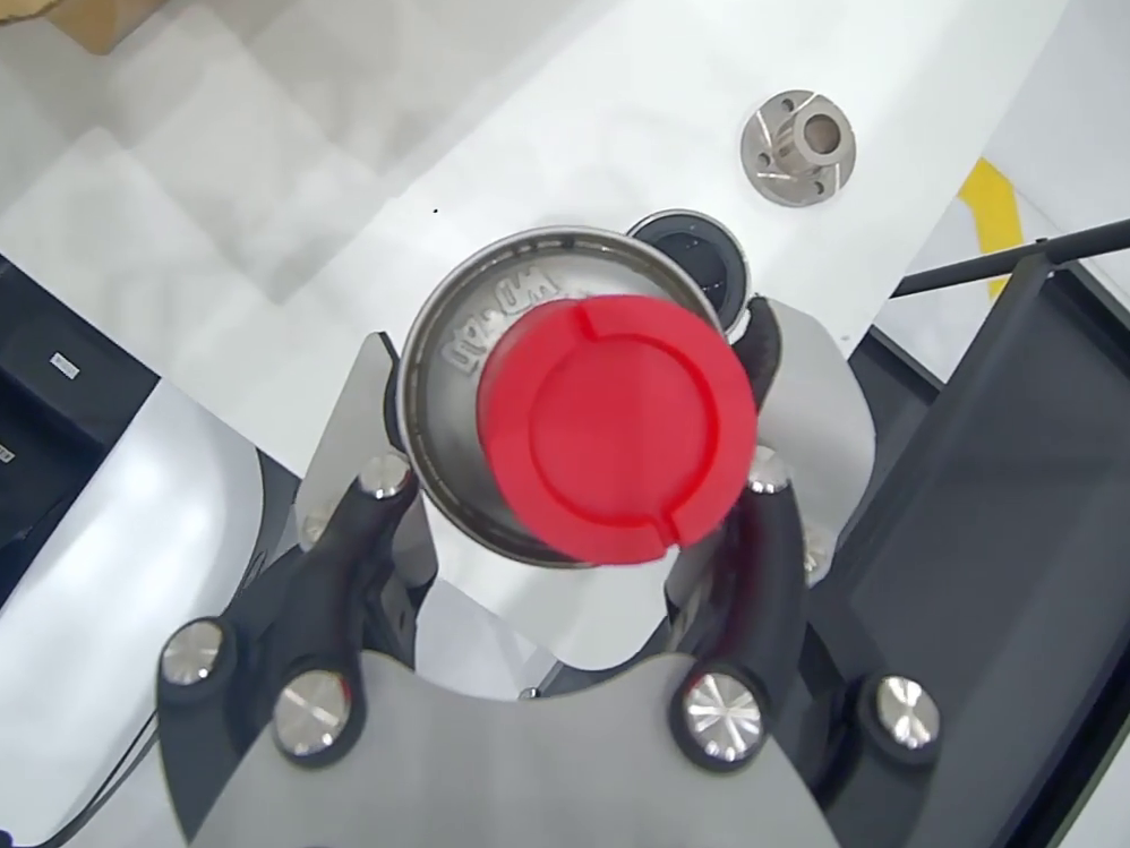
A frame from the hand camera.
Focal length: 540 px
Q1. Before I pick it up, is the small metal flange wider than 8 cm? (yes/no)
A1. No.

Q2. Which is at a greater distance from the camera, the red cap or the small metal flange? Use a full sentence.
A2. Of the red cap and the small metal flange, the one with the larger depth is the small metal flange.

